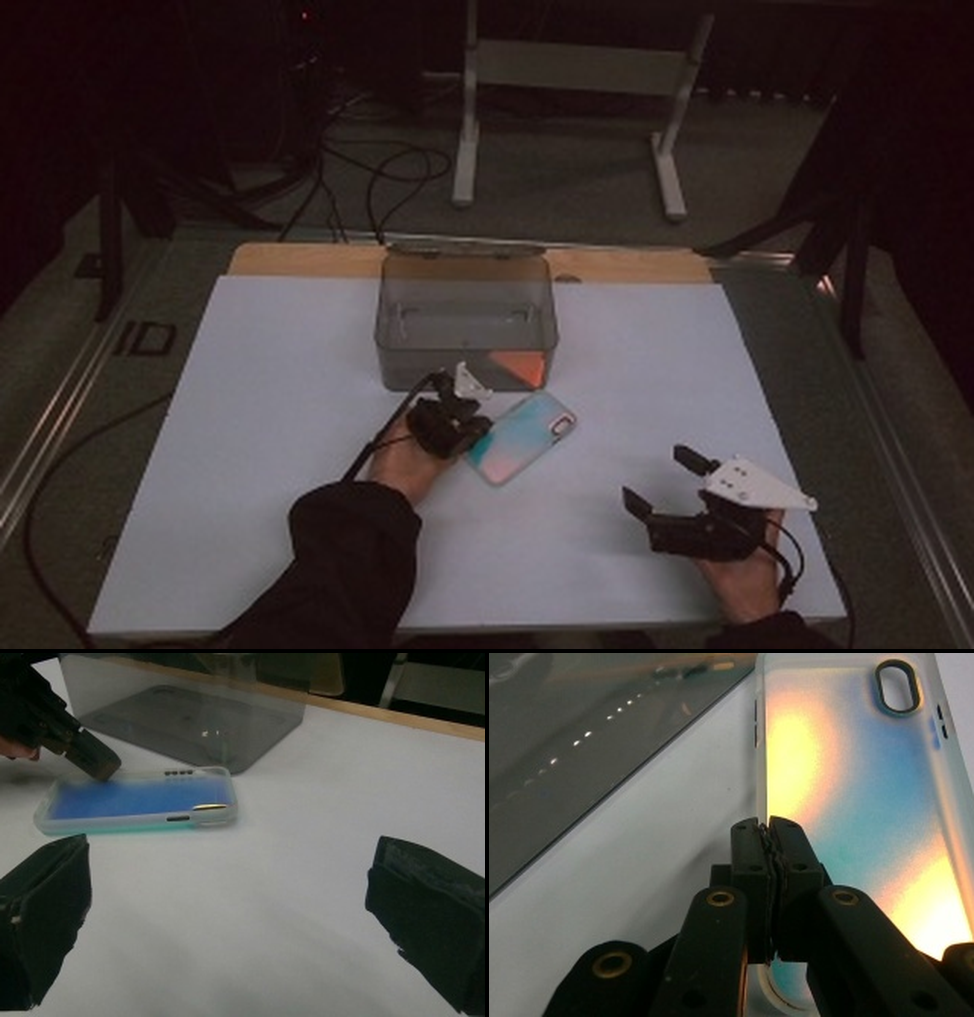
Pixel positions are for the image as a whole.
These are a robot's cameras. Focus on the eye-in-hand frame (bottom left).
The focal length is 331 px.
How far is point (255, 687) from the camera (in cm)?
25.4
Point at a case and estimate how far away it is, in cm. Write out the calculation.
Location: (135, 802)
Edge pixels: (37, 806), (236, 794)
Apparent size = sqrt((236 - 37)**2 + (806 - 794)**2) = 199 px
Real size ~ 15.8 cm
Distance from the camera = focal length * real size / apparent size = 331 * 15.8 / 199 = 26.3 cm
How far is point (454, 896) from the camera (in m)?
0.064
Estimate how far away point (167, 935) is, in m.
0.177
